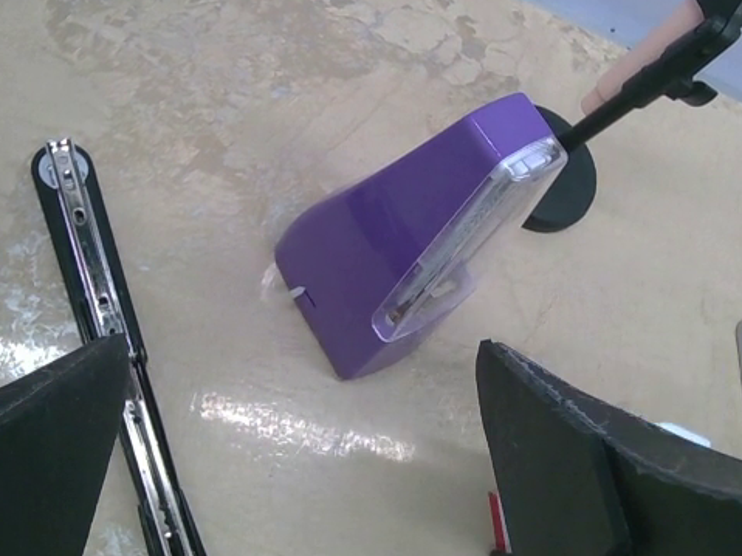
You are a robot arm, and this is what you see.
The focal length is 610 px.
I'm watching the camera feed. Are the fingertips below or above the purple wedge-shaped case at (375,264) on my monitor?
below

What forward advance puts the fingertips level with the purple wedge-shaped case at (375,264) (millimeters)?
approximately 126 mm

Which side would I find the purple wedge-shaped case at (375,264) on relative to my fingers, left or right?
right

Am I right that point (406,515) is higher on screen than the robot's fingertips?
no

